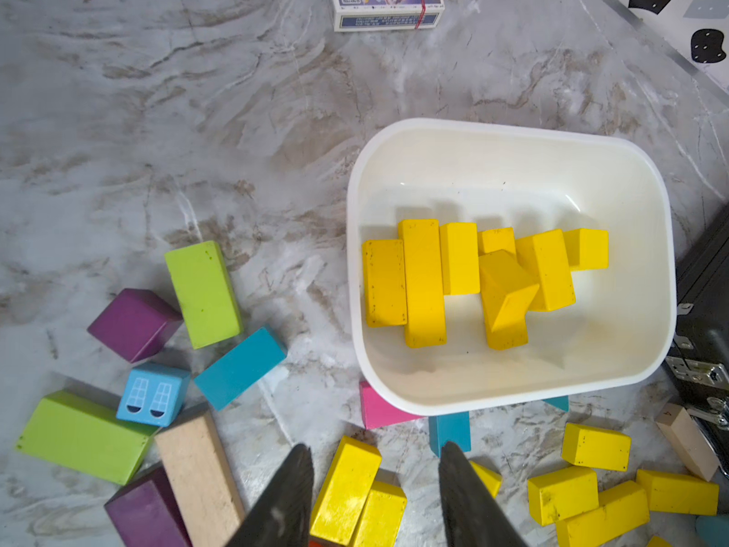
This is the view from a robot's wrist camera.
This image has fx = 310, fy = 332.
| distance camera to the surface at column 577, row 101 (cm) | 28 |
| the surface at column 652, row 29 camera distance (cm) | 33 |
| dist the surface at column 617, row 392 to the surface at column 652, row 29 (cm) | 36 |
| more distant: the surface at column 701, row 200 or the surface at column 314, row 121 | surface at column 701, row 200 |
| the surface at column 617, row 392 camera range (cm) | 28 |
